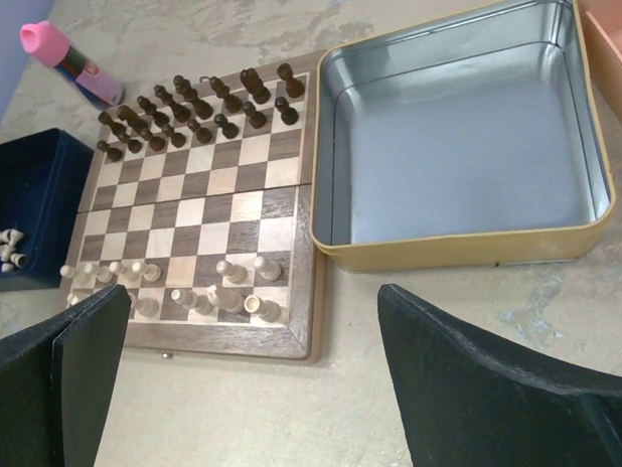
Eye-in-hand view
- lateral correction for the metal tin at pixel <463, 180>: Right
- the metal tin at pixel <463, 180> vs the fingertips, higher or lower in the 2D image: Higher
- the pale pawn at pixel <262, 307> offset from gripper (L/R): Right 0.6 centimetres
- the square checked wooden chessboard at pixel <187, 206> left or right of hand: Left
